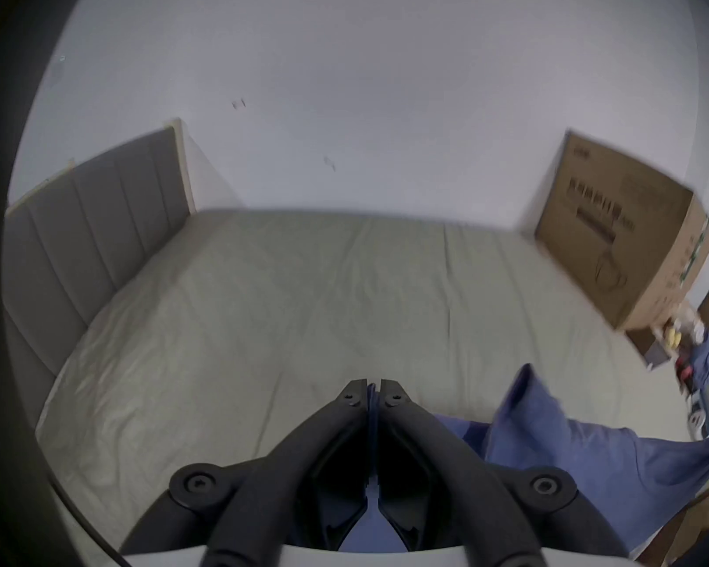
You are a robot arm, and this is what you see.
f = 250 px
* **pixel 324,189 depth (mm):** 868
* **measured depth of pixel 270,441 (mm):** 302
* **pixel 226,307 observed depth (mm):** 497
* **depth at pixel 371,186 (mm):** 855
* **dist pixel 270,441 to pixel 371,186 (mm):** 821
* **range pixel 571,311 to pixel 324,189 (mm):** 919
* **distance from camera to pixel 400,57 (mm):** 555
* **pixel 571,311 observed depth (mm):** 536
